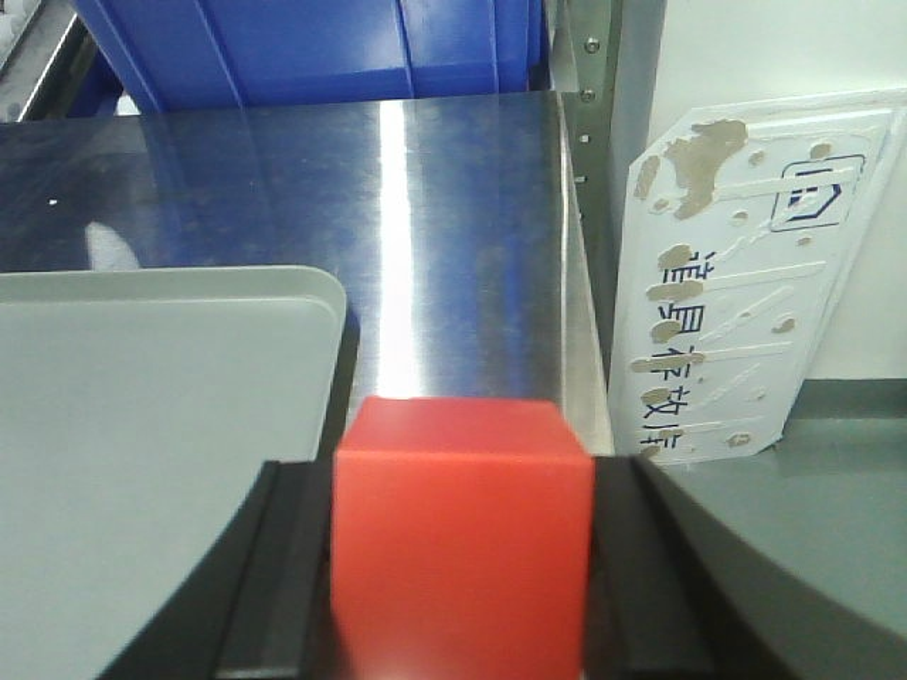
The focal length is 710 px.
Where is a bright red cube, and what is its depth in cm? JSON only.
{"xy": [462, 517], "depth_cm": 8.6}
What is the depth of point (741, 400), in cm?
107.7
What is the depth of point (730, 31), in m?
0.684
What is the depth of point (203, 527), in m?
0.302
